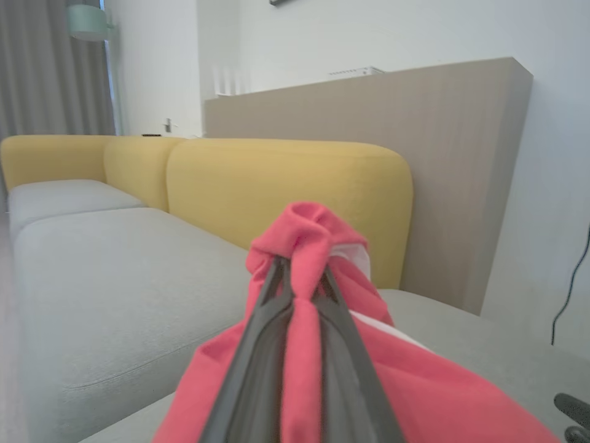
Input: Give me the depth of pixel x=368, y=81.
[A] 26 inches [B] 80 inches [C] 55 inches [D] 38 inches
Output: D
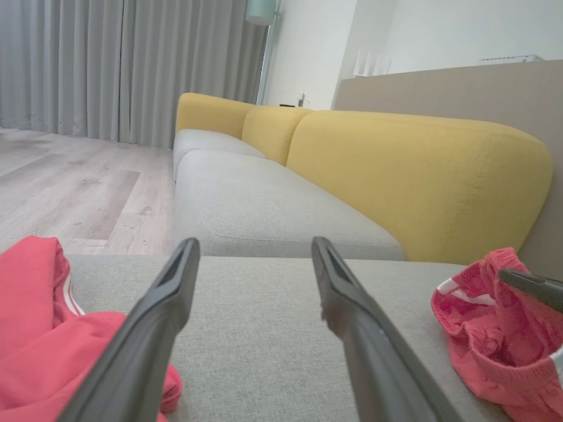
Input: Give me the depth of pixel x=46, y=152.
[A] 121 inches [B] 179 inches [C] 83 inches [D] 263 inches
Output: C
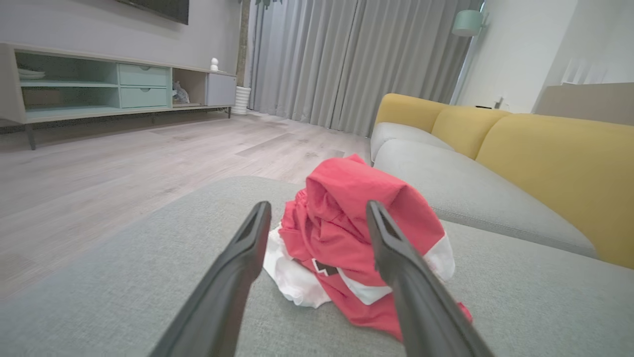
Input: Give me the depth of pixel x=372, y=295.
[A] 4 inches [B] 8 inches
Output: B
